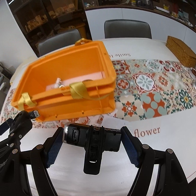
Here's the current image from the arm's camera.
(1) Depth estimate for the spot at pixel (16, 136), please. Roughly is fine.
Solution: 8 centimeters
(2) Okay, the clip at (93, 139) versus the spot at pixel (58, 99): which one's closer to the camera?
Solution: the clip at (93, 139)
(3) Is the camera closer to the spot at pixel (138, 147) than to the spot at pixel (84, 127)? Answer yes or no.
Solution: yes
